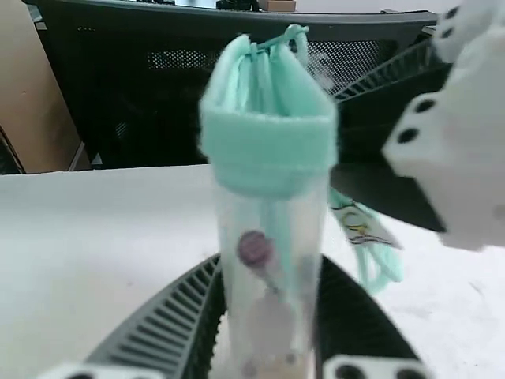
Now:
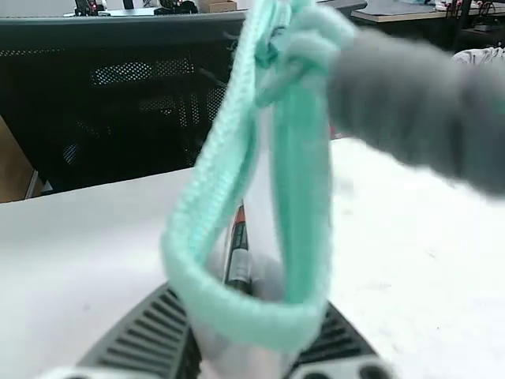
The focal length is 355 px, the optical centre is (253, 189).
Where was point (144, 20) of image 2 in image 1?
[208, 13]
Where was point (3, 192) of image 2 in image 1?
[51, 161]
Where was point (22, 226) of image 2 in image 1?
[73, 197]
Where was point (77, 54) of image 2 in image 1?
[140, 39]
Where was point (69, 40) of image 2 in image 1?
[135, 25]
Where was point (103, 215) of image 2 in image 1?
[148, 196]
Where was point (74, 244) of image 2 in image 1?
[119, 220]
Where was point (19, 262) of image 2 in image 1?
[68, 231]
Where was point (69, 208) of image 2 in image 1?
[117, 186]
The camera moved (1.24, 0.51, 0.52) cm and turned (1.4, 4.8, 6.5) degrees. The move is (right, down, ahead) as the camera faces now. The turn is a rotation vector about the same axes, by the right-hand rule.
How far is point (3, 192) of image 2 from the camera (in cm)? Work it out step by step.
Same point in image 1: (51, 161)
Lens distortion: small
Corrected for the turn = (51, 161) rotated by (-1.4, -4.8, -6.5) degrees = (8, 194)
Disparity in x = 8 - 3 = 5 px, too small to triangulate
Depth by eye ≈ 105.2 cm
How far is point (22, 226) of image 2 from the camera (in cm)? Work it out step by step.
Same point in image 1: (73, 197)
Lens distortion: small
Corrected for the turn = (73, 197) rotated by (-1.4, -4.8, -6.5) degrees = (36, 229)
Disparity in x = 36 - 22 = 14 px
Pixels from centre = 36 - 253 = -217 px
Depth = (focal length × move right - pixels from centre × move ahead) / disparity = (355 × 1.24 - (-217) × 0.52) / 14 = (440.2 - (-112.84)) / 14 = 553.04 / 14 = 39.5 cm
